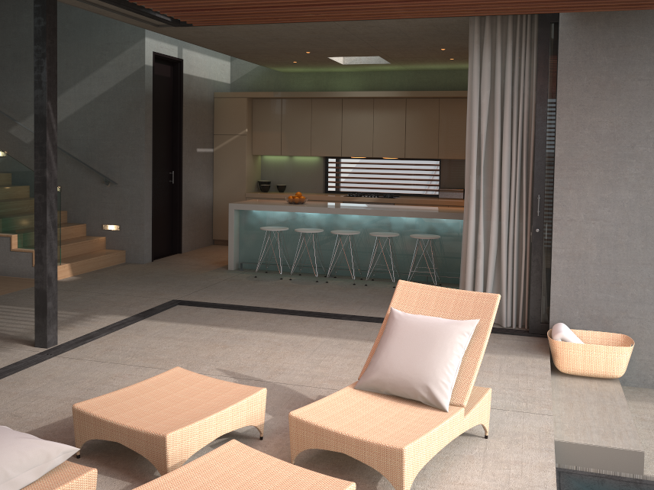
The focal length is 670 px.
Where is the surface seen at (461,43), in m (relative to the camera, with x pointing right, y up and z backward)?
(1.62, 2.42, -7.92)

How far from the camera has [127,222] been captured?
9587 mm

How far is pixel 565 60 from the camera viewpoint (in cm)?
558

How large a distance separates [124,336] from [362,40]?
4269mm

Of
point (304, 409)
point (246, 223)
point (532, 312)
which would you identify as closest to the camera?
point (304, 409)

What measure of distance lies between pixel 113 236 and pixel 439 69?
5.57 meters

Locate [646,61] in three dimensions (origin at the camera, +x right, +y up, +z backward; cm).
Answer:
(265, 151, -539)

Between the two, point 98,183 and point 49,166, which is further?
point 98,183

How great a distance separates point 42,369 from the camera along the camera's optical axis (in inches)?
204

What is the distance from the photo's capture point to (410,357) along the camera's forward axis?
3875mm

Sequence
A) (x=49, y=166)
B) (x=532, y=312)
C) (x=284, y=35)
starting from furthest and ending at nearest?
(x=284, y=35) → (x=532, y=312) → (x=49, y=166)

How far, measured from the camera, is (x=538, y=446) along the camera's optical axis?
12.9 ft

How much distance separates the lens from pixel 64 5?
31.1ft

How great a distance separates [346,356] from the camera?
553 centimetres

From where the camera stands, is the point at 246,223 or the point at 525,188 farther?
the point at 246,223

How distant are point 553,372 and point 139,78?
665cm

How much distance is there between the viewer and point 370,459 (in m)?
3.32

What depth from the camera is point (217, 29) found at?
24.0 feet

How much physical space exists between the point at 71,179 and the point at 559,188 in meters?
6.99

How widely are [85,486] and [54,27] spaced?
3.81m

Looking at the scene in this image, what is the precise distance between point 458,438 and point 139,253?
660 cm

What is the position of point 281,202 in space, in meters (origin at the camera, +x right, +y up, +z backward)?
(-0.63, 0.59, -9.34)

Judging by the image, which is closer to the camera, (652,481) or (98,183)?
(652,481)
